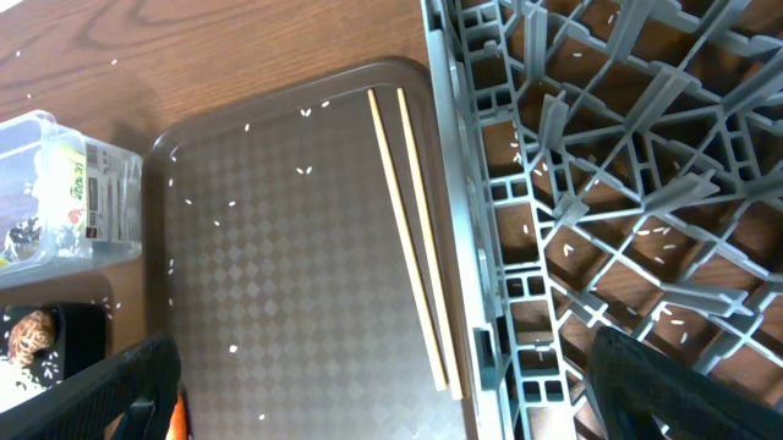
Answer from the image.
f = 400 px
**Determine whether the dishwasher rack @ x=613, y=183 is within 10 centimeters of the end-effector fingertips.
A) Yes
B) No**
B

